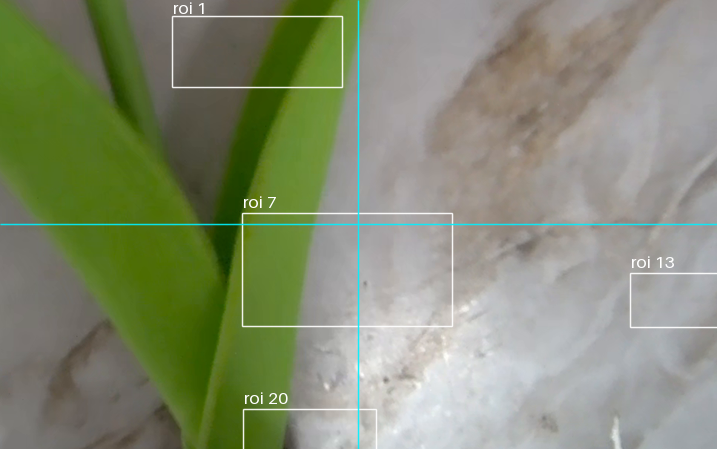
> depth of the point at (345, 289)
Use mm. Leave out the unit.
89
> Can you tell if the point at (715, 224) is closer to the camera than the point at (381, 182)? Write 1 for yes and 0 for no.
0
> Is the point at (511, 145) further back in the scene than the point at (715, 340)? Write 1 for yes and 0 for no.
0
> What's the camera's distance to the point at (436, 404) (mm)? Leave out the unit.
102
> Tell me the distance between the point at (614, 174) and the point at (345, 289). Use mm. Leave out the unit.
50
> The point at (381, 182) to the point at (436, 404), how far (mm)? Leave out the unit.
43
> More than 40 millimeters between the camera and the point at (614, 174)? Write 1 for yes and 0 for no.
1
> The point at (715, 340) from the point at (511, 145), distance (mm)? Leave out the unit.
58
